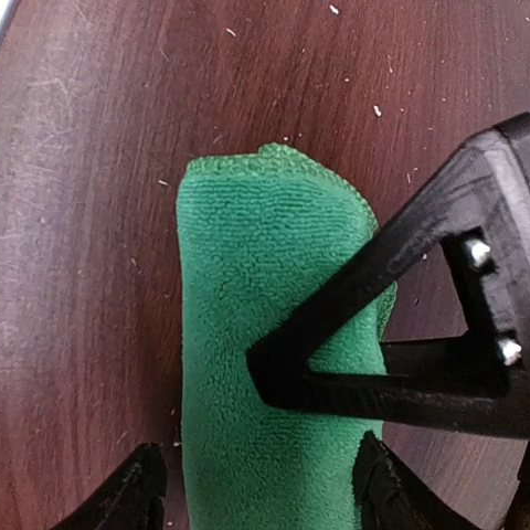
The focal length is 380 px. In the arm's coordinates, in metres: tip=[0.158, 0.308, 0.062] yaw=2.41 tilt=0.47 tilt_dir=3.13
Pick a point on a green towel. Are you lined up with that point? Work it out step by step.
Green towel: at (269, 221)
Where the gripper would land: (258, 460)
Gap right in the image ≈ 0.006 m
Gap up in the image ≈ 0.064 m
Image right, in the arm's axes = (cos(yaw), sin(yaw)) = (cos(2.41), sin(2.41)) = (-0.744, 0.668)
Image up, in the arm's axes = (-sin(yaw), cos(yaw)) = (-0.668, -0.744)
Move = gap right × image right + gap up × image up = 0.006 × (-0.744, 0.668) + 0.064 × (-0.668, -0.744) = (-0.047, -0.044) m
New position = tip + move = (0.158, 0.308) + (-0.047, -0.044) = (0.111, 0.264) m
Distance to move = √((-0.047)² + (-0.044)²) = 0.064 m
Lined up (within 0.02 m)? 0.064 ≥ 0.02, so no
